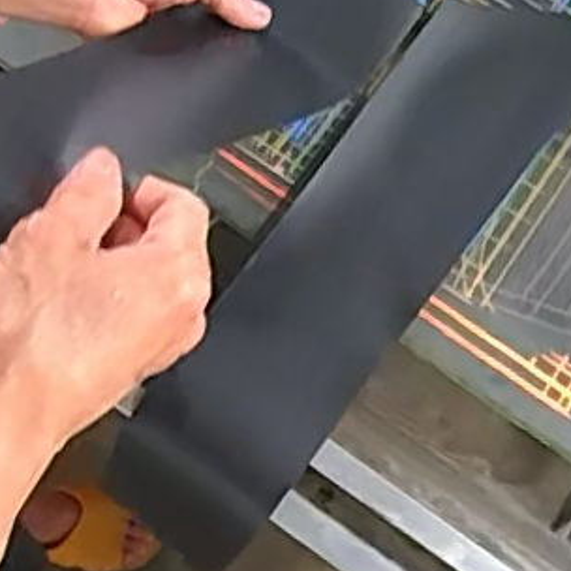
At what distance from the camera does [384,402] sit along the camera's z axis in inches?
23.07

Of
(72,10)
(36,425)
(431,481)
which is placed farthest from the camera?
(431,481)

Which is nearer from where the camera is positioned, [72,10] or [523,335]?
[72,10]

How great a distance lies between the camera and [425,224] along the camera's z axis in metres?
0.605

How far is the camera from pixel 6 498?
0.357 meters

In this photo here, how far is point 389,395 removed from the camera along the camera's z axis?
58.8 cm

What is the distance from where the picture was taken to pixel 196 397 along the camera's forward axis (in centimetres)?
56.6

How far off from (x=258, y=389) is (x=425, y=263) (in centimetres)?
12.0

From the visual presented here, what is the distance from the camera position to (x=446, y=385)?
0.591 m

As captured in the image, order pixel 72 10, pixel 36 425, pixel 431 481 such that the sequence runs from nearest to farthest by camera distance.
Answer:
1. pixel 36 425
2. pixel 72 10
3. pixel 431 481

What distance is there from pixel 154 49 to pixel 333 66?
0.128 metres

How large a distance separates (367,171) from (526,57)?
4.81 inches

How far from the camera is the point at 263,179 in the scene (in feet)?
1.997

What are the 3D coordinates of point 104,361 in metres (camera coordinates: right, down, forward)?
(-0.062, 0.026, 0.367)

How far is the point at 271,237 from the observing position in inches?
23.59

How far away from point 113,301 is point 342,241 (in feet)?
0.828

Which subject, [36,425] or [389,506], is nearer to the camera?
[36,425]

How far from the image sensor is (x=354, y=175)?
2.001ft

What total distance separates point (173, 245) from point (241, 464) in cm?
20.3

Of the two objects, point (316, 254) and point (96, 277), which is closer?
point (96, 277)

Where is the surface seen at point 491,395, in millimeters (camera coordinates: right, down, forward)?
(115, 61, 590)

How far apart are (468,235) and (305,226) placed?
94 millimetres

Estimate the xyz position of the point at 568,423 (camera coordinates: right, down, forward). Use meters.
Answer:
(0.156, 0.076, 0.583)
